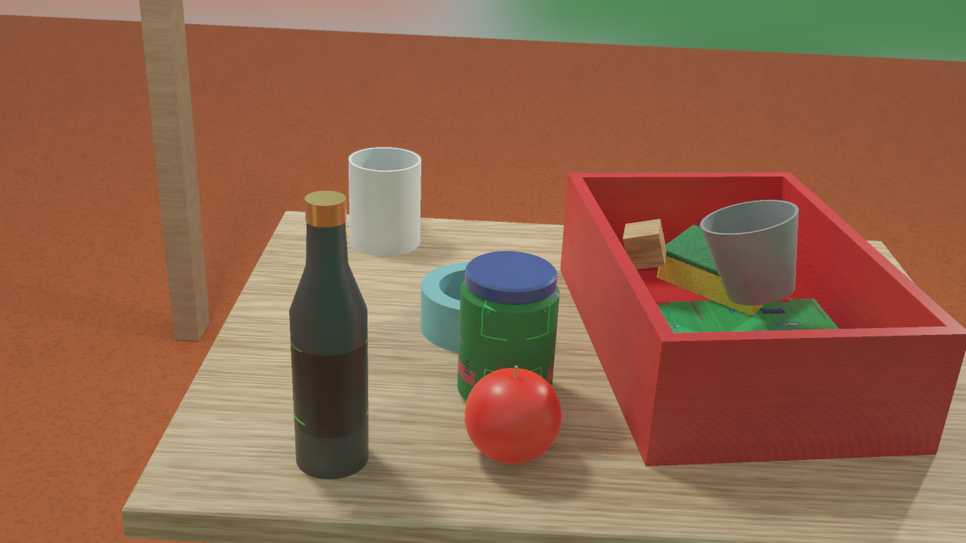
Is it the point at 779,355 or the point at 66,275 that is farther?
the point at 66,275

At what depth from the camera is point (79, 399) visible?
2.190 meters

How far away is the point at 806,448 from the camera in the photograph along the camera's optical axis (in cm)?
86.9

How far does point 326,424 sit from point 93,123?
134.57 inches

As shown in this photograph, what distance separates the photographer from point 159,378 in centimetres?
227.6

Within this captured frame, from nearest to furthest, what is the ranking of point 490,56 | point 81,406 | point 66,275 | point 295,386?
point 295,386 < point 81,406 < point 66,275 < point 490,56

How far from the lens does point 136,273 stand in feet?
8.999

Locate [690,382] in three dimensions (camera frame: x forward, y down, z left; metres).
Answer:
(0.825, 0.090, -0.167)

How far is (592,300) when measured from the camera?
1039mm

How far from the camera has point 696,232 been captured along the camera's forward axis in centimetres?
108.1

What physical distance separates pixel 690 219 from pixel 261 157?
2651 mm

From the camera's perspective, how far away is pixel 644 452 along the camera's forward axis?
858 millimetres

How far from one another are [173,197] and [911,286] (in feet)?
5.687

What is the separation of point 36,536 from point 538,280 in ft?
4.333

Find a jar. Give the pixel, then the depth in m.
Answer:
(507, 317), 0.869 m

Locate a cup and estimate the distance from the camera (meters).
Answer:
(755,253), 0.917 meters

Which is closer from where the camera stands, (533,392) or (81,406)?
(533,392)

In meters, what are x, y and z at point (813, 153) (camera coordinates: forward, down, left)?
(3.895, -0.449, -1.255)

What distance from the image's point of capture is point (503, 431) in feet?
2.665
